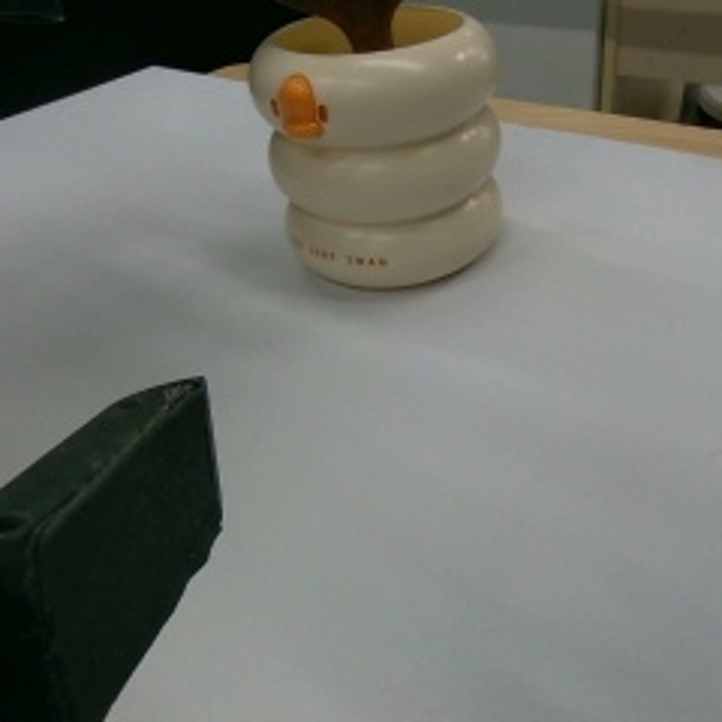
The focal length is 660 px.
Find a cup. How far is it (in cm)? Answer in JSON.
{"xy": [380, 148], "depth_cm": 25.2}
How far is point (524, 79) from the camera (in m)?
1.53
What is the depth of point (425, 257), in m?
0.28
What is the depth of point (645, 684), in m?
0.16
